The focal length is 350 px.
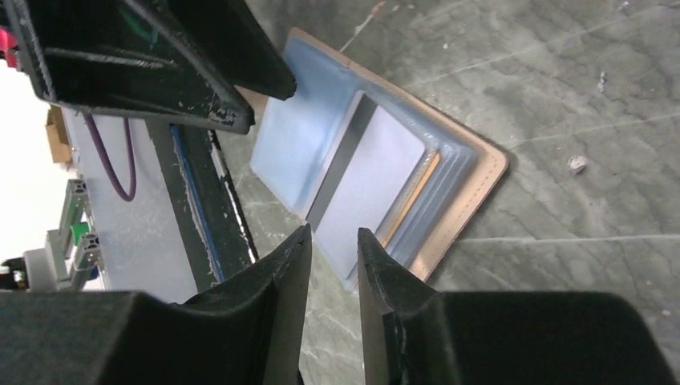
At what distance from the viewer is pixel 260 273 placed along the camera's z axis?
92mm

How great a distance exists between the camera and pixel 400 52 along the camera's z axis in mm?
174

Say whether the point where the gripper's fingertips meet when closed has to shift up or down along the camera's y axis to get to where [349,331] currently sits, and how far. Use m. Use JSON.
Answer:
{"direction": "down", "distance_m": 0.070}

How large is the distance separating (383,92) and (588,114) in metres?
0.086

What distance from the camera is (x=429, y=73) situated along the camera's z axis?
0.165 meters

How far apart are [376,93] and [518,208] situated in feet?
0.273

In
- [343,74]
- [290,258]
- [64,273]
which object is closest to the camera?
[290,258]

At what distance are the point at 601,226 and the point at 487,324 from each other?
12.2cm

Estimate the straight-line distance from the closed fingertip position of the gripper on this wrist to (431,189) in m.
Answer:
0.047

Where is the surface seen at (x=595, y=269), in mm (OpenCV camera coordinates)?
(92, 29, 127)

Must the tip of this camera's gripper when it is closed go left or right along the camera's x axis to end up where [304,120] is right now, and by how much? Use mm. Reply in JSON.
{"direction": "left", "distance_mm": 20}

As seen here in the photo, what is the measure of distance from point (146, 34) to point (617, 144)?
182mm

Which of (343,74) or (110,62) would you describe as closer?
(110,62)

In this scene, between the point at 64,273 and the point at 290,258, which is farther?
the point at 64,273

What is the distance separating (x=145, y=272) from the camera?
479 millimetres

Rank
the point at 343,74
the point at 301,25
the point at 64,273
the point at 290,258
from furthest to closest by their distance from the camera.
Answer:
the point at 64,273
the point at 301,25
the point at 343,74
the point at 290,258

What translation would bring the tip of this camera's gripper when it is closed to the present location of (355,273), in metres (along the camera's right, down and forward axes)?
(0.011, 0.024, 0.032)

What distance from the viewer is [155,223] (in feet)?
1.417

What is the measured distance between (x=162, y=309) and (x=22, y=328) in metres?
0.011

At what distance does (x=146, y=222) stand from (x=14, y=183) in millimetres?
2477

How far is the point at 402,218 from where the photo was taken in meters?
0.160

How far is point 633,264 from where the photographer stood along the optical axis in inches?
4.68

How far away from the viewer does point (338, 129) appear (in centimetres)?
18.8

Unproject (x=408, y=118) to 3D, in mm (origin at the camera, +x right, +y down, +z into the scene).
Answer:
(28, -33, 156)

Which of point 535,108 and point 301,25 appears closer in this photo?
point 535,108

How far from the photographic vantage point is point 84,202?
70.8 cm

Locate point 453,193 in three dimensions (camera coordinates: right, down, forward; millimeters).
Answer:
(48, 1, 155)
